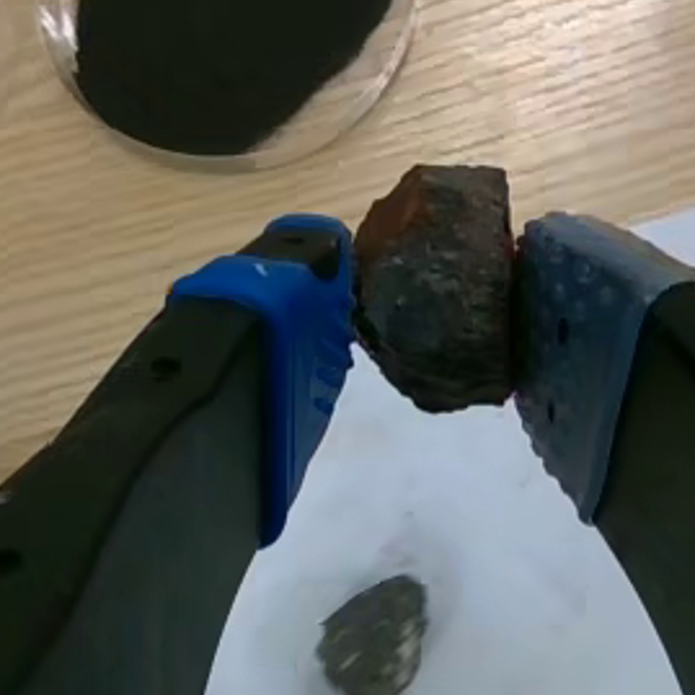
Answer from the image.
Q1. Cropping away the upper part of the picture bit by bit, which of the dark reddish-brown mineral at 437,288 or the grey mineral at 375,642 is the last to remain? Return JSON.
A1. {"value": "the grey mineral"}

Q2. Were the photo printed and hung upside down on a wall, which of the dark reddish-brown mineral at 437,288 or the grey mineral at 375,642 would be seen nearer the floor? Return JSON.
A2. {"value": "the dark reddish-brown mineral"}

